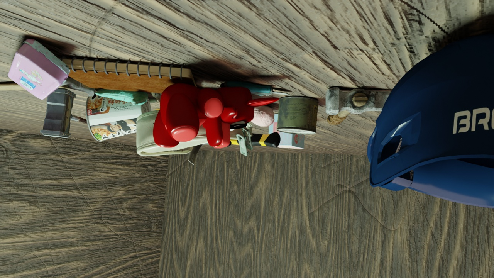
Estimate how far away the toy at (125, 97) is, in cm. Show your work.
Edge pixels: (95, 93), (148, 97)
Physical size across the view: about 11.5 cm
Size in pixels = sqrt((148 - 95)^2 + (97 - 93)^2) = 53 px
Focal length: about 350 px
Depth = focal length * physical size / size in pixels = 350 * 11.5 / 53 = 75.9 cm
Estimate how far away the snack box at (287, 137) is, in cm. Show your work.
Edge pixels: (271, 124), (302, 149)
Physical size across the view: about 11.7 cm
Size in pixels = sqrt((302 - 271)^2 + (149 - 124)^2) = 40 px
Depth = focal length * physical size / size in pixels = 350 * 11.7 / 40 = 102.4 cm
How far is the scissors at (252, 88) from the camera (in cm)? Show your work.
Edge pixels: (220, 83), (289, 94)
Physical size across the view: about 13.9 cm
Size in pixels = sqrt((289 - 220)^2 + (94 - 83)^2) = 70 px
Depth = focal length * physical size / size in pixels = 350 * 13.9 / 70 = 69.5 cm
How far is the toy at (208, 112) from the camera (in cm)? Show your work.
Edge pixels: (162, 92), (277, 100)
Physical size across the view: about 20.9 cm
Size in pixels = sqrt((277 - 162)^2 + (100 - 92)^2) = 115 px
Depth = focal length * physical size / size in pixels = 350 * 20.9 / 115 = 63.6 cm
